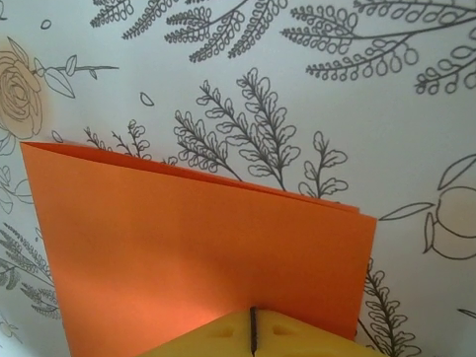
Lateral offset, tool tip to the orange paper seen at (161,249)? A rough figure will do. Just about 1 in left.
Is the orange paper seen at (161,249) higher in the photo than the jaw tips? Yes.
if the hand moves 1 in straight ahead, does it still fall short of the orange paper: No.
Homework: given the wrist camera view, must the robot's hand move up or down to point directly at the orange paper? I'd say up.
